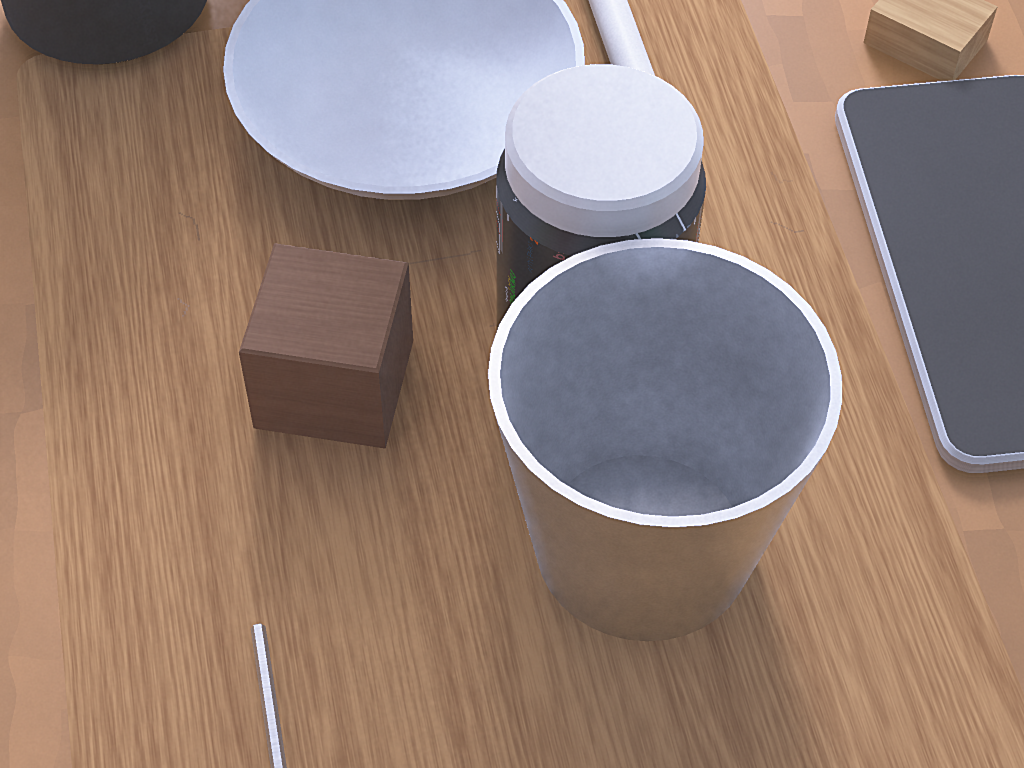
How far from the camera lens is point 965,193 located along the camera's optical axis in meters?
0.621

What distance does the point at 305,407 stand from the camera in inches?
21.93

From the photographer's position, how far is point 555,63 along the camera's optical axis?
64.0 cm

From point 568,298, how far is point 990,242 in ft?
0.581

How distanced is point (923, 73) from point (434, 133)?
0.179 meters

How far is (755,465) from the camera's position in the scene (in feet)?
1.751

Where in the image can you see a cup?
(659, 426)

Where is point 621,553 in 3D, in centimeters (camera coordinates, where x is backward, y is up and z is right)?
(-47.3, -4.4, 2.8)

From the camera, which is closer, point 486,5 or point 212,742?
point 212,742

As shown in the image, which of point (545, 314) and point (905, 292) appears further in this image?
point (905, 292)

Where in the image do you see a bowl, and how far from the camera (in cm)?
(392, 86), 65.3 cm

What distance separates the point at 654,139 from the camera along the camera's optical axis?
0.511 m

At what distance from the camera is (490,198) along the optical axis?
2.061 ft

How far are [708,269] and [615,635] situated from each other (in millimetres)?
110

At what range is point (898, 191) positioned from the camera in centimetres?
62.1

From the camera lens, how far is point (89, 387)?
1.908 feet

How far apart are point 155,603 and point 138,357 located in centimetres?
9.0

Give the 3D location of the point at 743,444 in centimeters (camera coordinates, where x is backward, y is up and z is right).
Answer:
(-53.7, -1.8, 6.8)

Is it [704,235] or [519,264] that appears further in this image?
[704,235]
